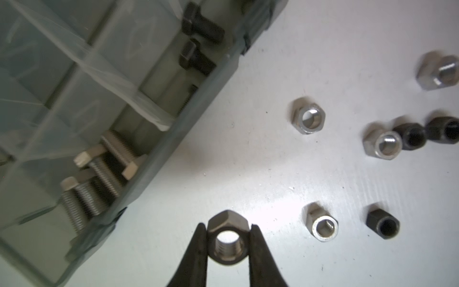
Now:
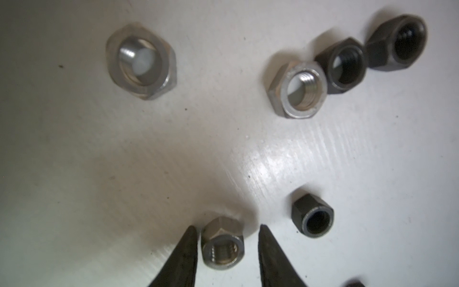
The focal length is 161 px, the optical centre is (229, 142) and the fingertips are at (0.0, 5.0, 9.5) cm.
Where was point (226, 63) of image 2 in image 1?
[343, 123]
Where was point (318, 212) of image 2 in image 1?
[387, 222]
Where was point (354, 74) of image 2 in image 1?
[418, 141]
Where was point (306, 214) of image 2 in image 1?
[380, 219]
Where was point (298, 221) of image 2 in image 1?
[373, 223]
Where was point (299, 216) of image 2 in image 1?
[375, 219]
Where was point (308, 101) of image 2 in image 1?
[389, 150]
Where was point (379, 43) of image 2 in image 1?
[435, 128]
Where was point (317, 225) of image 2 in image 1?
[386, 230]
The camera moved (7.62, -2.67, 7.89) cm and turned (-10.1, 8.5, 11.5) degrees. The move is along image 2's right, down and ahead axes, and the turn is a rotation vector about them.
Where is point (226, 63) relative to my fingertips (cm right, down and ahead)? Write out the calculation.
Same point in image 1: (343, 123)
Lens distortion: small
Corrected for the turn = (343, 123) rotated by (10.1, -8.5, -11.5) degrees = (306, 77)
Parallax in x = 306 - 226 = 80 px
Pixels from centre = 306 - 229 = 77 px
Depth = (focal length * move right - pixels from centre * move ahead) / parallax = (161 * 7.62 - 77 * 7.89) / 80 = (1226.82 - 607.53) / 80 = 619.29 / 80 = 7.7 cm
Right of the camera ~ -0.1 cm
Down from the camera ~ -3.6 cm
From the fingertips = (right, down, depth) - fingertips = (-0.1, -3.6, 7.7) - (0.0, 5.0, 9.5) = (-0.1, -8.6, -1.8) cm
Is that point where the fingertips would close? no
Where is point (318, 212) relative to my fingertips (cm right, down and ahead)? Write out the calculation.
Same point in image 1: (387, 222)
Lens distortion: small
Corrected for the turn = (387, 222) rotated by (10.1, -8.5, -11.5) degrees = (348, 157)
Parallax in y = 157 - 212 = -55 px
Pixels from centre = 157 - 142 = 15 px
Depth = (focal length * move down - pixels from centre * move ahead) / parallax = (161 * (-2.67) - 15 * 7.89) / (-55) = (-429.87 - 118.35) / (-55) = -548.22 / (-55) = 10.0 cm
Right of the camera ~ 5.5 cm
Down from the camera ~ 4.1 cm
From the fingertips = (right, down, depth) - fingertips = (5.5, 4.1, 10.0) - (0.0, 5.0, 9.5) = (5.5, -0.9, 0.5) cm
Is that point where the fingertips would close? no
